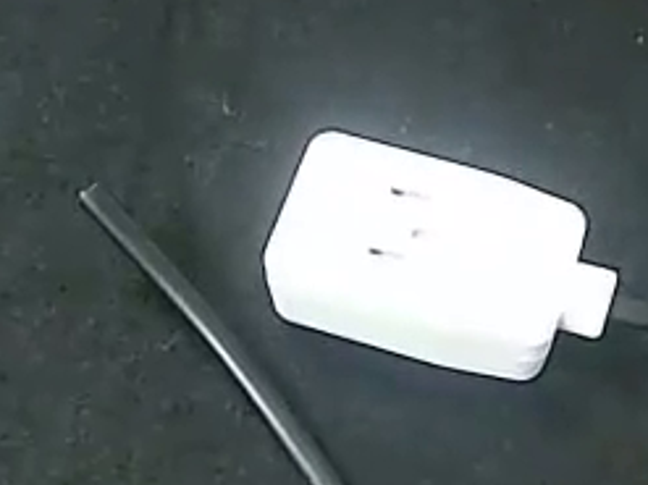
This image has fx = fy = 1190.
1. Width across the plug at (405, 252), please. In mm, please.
It's about 32 mm across.
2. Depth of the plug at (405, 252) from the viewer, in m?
About 0.194 m.
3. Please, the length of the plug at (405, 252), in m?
I'd say 0.056 m.
